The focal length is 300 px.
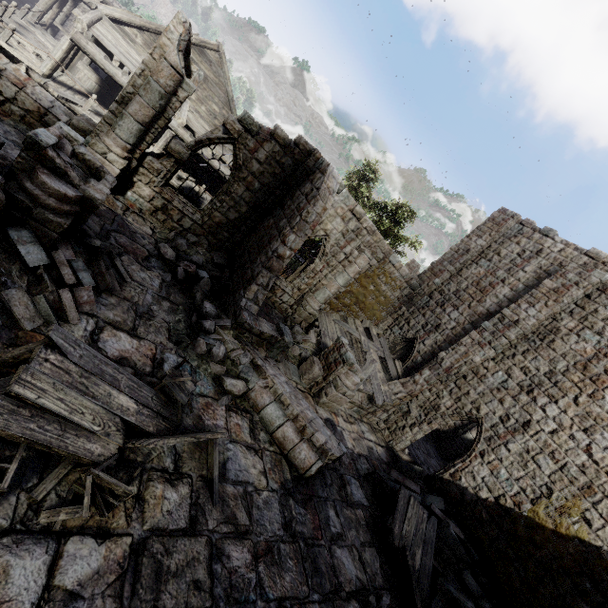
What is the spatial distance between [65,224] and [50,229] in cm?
27

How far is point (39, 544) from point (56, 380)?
6.10ft

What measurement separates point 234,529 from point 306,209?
27.9 feet

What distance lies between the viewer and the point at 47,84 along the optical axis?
1234 cm

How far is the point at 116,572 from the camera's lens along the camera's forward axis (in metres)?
3.88

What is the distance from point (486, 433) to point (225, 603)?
37.2 ft

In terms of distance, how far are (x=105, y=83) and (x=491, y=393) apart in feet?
74.2

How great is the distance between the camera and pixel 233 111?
17.2m

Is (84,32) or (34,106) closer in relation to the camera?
(34,106)

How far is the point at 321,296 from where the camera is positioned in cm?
1502

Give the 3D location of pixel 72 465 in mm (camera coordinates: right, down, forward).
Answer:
(-3169, 2219, 4164)

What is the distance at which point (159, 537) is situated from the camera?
4.52 meters

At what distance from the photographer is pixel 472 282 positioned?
1579cm

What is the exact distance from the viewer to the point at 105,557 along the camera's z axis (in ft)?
12.8

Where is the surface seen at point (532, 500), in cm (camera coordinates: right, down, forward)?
(777, 667, 1034)

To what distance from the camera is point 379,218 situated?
855 inches

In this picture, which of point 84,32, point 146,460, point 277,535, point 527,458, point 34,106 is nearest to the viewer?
point 146,460

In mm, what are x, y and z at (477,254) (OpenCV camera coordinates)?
(9357, -2692, 16406)

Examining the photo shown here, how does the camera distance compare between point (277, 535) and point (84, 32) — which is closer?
point (277, 535)

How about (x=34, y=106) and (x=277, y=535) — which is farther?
(x=34, y=106)

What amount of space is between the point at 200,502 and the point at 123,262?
6206 millimetres

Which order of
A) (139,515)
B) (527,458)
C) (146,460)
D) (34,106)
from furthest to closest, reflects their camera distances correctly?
1. (527,458)
2. (34,106)
3. (146,460)
4. (139,515)

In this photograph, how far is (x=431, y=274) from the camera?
1738cm
